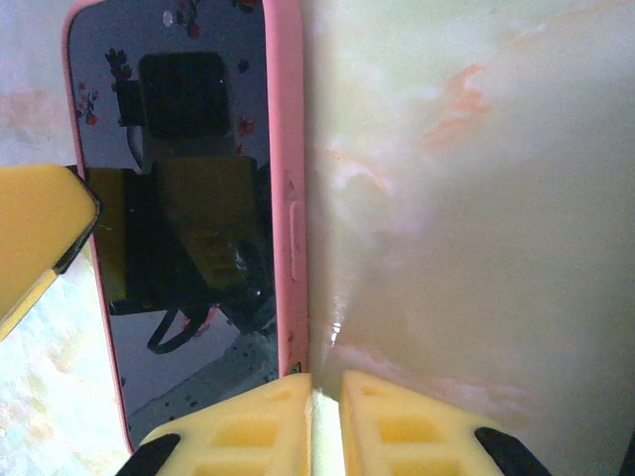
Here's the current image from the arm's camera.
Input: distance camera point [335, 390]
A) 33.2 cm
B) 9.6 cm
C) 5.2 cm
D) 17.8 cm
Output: B
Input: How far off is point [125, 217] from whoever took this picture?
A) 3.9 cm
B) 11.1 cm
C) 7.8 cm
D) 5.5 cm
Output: B
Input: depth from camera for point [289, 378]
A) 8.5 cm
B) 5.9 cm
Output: A
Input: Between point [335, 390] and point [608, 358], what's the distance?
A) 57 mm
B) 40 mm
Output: A
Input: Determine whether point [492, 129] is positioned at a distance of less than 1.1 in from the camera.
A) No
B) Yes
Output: A
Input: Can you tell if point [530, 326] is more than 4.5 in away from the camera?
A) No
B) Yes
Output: A
